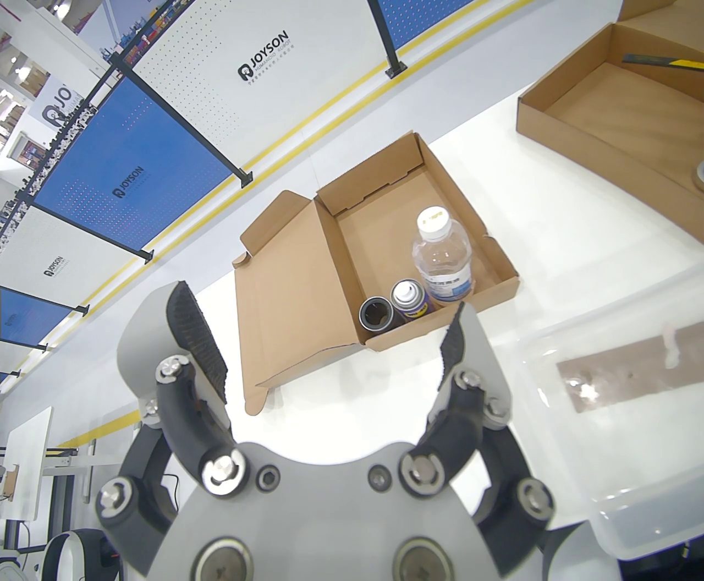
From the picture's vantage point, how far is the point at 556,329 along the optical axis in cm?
32.2

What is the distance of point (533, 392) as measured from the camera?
31.5cm

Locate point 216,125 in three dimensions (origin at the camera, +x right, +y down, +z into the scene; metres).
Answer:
(-0.897, -1.308, 1.986)

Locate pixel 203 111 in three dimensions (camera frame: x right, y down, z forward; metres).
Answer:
(-0.952, -1.351, 1.876)

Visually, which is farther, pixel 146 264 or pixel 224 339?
pixel 146 264

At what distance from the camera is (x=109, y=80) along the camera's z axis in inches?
62.02

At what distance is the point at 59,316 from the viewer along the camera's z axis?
3.33 metres

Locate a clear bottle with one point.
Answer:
(443, 259)

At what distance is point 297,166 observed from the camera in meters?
2.09

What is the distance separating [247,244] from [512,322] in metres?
0.52

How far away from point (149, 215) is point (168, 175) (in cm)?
53.6

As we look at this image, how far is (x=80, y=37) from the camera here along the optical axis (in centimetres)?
134.1

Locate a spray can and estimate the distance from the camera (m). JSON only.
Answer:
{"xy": [407, 295], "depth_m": 0.323}

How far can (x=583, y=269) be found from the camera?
0.33 m

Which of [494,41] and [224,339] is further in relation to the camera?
[494,41]

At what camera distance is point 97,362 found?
8.882ft

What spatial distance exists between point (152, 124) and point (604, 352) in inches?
104.29

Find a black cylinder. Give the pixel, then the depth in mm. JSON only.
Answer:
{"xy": [376, 315], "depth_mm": 379}

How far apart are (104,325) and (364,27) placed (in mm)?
3791

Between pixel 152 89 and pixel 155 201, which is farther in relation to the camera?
pixel 155 201
